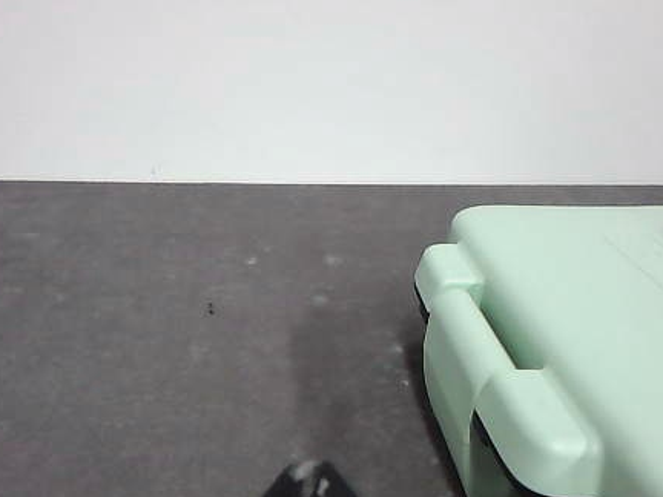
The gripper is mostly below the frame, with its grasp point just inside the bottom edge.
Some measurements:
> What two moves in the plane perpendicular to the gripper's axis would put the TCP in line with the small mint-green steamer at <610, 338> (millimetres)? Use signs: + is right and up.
[116, -31]
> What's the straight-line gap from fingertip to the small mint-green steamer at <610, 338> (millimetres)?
190
